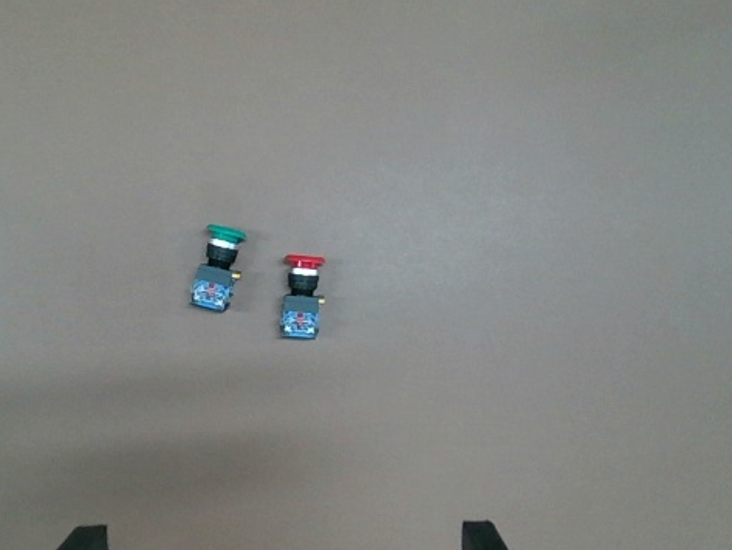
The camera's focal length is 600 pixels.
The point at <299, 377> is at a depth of 23 inches.
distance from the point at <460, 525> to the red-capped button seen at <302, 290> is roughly 11 inches
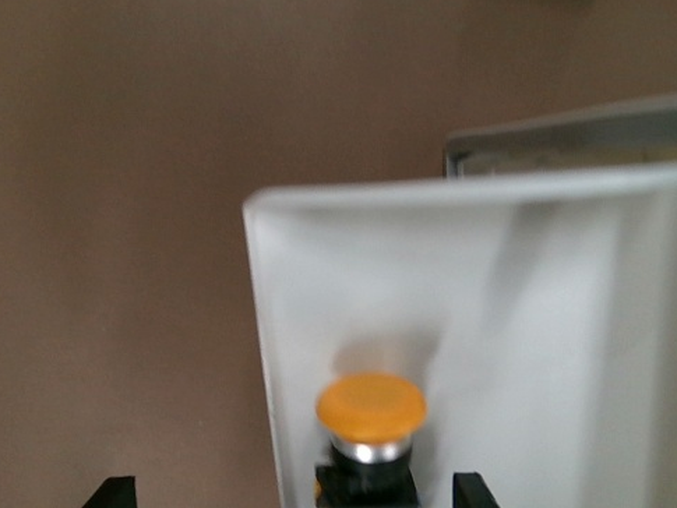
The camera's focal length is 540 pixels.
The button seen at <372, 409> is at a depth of 7 inches.
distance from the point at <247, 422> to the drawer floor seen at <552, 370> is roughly 13 inches
